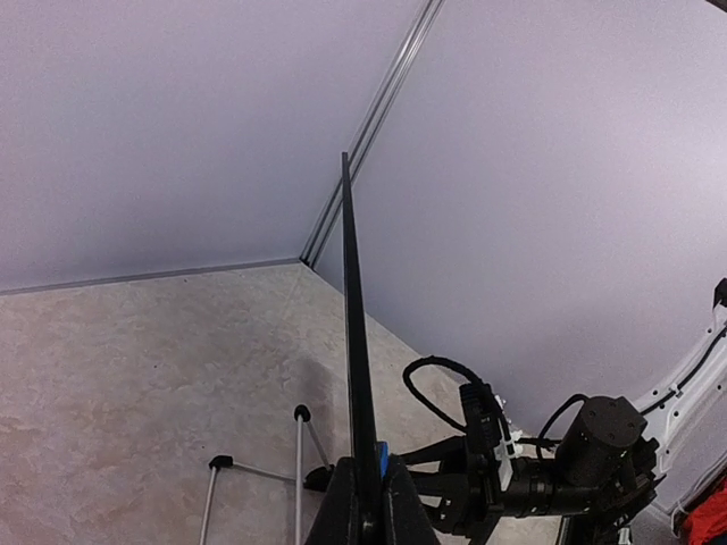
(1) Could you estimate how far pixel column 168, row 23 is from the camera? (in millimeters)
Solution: It's 399 mm away.
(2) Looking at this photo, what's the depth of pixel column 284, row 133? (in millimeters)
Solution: Close to 680 mm.
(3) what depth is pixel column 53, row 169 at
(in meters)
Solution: Its depth is about 0.387 m.
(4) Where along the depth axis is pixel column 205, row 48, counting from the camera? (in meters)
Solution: Around 0.463 m.
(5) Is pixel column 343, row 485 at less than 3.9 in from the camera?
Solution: yes
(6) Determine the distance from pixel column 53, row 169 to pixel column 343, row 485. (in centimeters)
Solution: Roughly 52.4 cm in a straight line.
